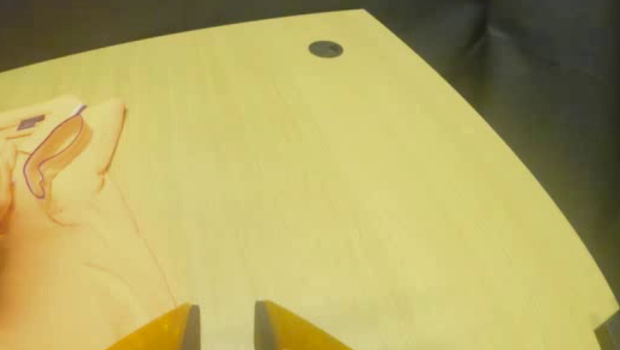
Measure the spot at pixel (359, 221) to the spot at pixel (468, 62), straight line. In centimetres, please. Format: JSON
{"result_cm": 57.2}
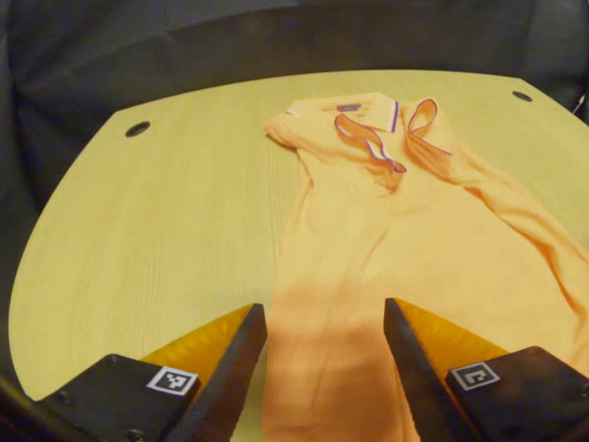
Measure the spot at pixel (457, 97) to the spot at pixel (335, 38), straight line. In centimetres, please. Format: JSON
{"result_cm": 31.3}
